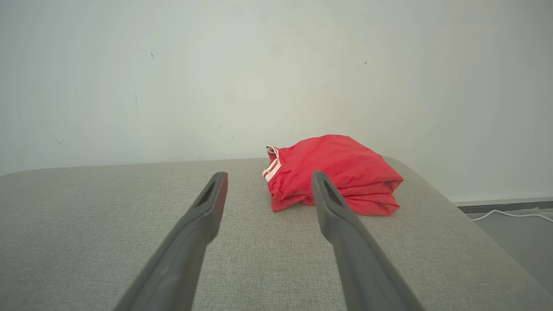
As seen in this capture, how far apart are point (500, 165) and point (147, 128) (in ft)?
3.89

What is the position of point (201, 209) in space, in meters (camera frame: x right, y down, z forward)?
(-0.029, 0.021, 0.083)

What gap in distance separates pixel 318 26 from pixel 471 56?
17.20 inches

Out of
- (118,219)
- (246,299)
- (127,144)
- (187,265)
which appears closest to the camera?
(187,265)

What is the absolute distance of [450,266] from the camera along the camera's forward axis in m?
0.25

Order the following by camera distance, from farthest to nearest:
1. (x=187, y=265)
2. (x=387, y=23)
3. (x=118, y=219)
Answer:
1. (x=387, y=23)
2. (x=118, y=219)
3. (x=187, y=265)

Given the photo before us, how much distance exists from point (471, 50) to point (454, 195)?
508 mm

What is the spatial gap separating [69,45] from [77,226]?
516 millimetres

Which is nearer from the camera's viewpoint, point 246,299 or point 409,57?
point 246,299

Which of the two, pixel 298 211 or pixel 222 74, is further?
pixel 222 74

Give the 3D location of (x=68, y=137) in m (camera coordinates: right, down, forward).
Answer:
(-0.640, -0.054, 0.638)

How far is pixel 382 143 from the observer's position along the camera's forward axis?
0.66 m

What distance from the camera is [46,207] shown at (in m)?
0.34

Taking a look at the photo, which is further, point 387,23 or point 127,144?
point 127,144

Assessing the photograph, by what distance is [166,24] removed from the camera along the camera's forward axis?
0.51 m

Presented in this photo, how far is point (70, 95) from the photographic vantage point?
1.921 ft

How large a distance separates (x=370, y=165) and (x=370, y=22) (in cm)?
40.6

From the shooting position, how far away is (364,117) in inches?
24.67

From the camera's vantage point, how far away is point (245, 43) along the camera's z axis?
53.5 cm

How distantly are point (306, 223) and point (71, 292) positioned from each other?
282 mm

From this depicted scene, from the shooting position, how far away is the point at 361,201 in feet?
1.03

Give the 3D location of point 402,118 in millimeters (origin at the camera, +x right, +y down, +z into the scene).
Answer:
(384, -108, 630)

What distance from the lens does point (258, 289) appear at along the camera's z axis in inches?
8.82
